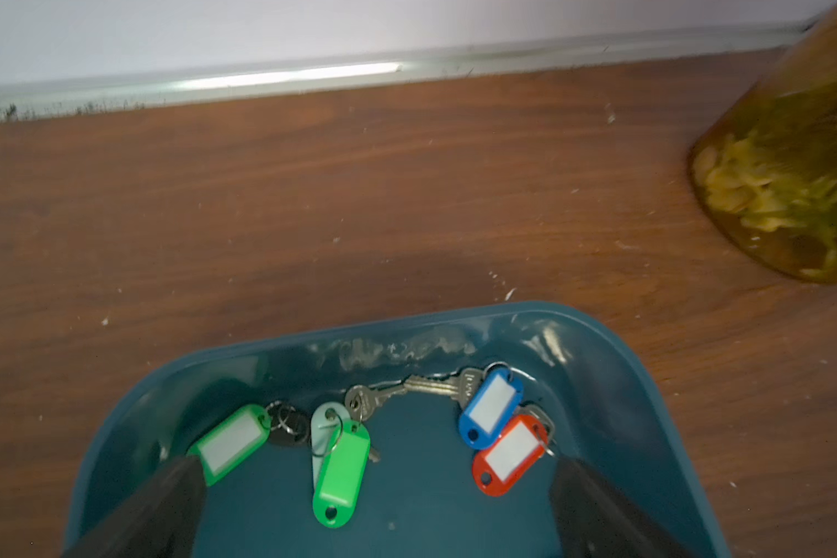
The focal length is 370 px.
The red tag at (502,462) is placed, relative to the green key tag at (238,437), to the right in this shot.
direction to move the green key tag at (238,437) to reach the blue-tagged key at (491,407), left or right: right
